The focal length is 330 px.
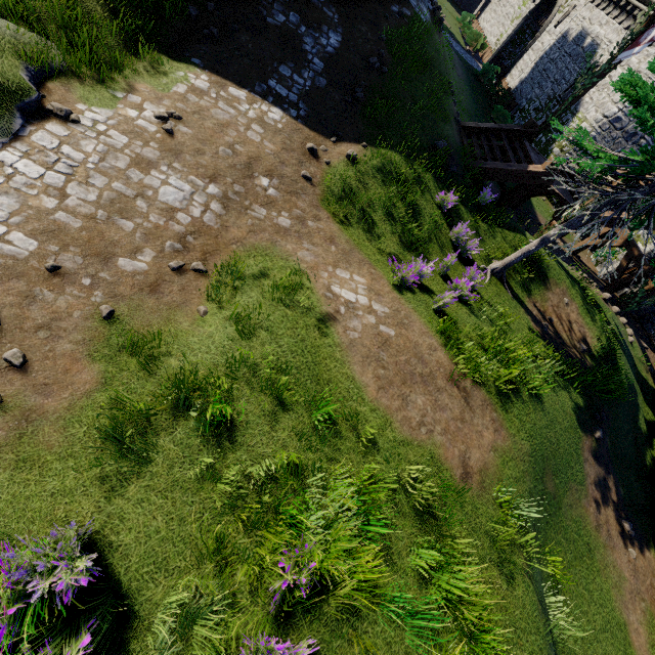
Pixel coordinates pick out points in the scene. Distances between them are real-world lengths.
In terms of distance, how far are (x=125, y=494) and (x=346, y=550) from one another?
2700 mm

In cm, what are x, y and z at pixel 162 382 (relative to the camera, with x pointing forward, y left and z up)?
(446, 225, -75)

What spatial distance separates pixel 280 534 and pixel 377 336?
11.9 feet

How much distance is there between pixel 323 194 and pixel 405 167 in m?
2.94

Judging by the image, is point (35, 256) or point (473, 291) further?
point (473, 291)

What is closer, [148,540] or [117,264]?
[148,540]

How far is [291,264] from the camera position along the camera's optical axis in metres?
6.60

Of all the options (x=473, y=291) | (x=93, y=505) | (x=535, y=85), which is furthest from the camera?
(x=535, y=85)

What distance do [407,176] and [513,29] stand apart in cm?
3461

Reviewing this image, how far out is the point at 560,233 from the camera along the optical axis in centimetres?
891

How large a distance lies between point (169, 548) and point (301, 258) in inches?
203

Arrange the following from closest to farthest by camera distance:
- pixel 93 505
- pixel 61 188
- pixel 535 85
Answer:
pixel 93 505 < pixel 61 188 < pixel 535 85

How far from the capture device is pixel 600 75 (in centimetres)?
1257

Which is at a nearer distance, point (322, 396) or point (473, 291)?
point (322, 396)

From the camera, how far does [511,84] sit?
2744 cm

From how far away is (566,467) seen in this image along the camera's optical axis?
25.5 feet

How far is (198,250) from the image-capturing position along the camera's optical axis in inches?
236

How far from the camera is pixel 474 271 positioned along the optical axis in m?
8.77

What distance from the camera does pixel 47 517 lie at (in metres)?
3.36

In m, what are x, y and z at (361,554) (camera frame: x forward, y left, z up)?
(3.96, -0.41, -2.74)

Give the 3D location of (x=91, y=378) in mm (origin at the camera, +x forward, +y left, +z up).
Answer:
(4285, 3087, -663)

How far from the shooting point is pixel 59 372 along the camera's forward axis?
13.6ft

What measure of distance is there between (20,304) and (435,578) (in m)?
6.60
